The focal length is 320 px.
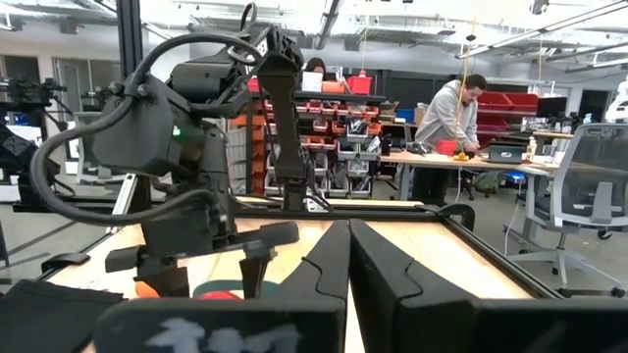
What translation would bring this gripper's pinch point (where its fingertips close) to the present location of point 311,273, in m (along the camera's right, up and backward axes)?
(-0.011, -0.002, 0.043)

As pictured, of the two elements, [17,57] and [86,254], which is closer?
[86,254]

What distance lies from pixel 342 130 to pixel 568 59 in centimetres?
445.9

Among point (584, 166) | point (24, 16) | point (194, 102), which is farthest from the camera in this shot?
point (24, 16)

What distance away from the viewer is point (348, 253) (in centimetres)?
7.7

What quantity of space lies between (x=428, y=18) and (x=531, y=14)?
139.7cm

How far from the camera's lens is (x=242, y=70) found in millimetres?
349

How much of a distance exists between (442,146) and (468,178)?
51.06 inches

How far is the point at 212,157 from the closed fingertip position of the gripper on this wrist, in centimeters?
23.0

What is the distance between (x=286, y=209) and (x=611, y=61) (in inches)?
233.47

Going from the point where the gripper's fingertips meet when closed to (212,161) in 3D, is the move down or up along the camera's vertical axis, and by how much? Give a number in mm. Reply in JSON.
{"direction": "up", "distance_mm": 34}

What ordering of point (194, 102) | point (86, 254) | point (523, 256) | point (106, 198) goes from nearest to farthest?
1. point (194, 102)
2. point (86, 254)
3. point (106, 198)
4. point (523, 256)

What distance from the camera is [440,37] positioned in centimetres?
468.6

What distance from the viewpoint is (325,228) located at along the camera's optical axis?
70.3 centimetres

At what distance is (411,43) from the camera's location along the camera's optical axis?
4744 millimetres

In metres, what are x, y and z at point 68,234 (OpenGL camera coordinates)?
(-1.955, -0.452, -2.480)

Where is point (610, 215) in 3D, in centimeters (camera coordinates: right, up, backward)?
(176.0, -22.3, -186.8)

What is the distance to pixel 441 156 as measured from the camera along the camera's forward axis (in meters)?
2.508

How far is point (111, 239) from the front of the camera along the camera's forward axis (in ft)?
1.955

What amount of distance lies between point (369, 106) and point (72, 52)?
14.748ft

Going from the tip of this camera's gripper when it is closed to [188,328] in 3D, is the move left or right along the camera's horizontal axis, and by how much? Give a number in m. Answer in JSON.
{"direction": "left", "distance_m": 0.025}

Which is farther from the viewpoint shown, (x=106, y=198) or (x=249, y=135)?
(x=249, y=135)

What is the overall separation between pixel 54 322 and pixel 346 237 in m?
0.427

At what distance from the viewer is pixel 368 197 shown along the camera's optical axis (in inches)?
93.33

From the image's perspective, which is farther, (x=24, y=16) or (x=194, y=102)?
(x=24, y=16)

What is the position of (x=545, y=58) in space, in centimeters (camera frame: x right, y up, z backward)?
(340.5, 177.1, -464.5)

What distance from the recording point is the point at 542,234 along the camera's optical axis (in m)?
2.545
